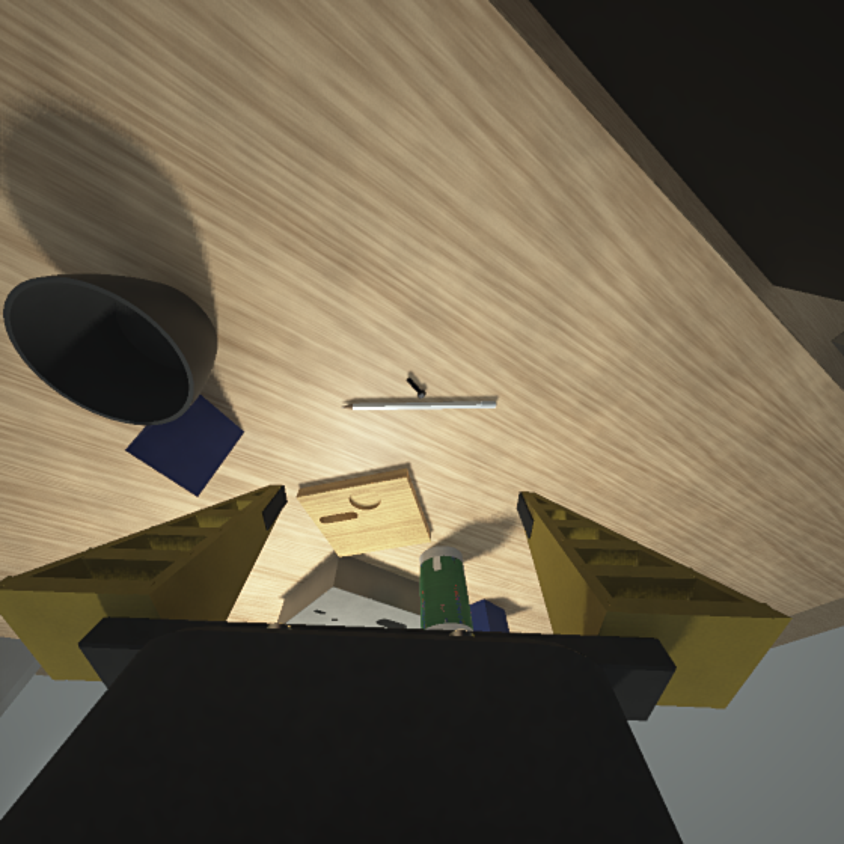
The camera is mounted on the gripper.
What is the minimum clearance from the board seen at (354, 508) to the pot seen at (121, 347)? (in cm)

~16 centimeters

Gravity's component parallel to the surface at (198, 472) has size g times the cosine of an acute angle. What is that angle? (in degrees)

~0°

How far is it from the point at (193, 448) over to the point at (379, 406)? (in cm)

~16 centimeters

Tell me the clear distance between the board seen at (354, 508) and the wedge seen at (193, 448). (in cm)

~9 centimeters

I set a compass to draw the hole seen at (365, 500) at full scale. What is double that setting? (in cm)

~4 centimeters

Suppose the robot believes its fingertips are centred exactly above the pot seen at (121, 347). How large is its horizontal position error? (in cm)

~19 centimeters

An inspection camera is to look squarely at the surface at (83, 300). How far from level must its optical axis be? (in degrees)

~16°

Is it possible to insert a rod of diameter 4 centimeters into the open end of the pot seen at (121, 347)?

yes

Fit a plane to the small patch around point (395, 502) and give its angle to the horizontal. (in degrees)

~0°

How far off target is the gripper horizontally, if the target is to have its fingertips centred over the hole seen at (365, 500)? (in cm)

~20 centimeters

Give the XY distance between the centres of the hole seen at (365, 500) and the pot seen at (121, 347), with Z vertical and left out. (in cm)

~24 centimeters

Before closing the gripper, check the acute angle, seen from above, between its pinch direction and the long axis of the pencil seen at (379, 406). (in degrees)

~0°

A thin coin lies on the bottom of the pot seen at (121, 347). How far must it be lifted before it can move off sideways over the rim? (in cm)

~6 centimeters

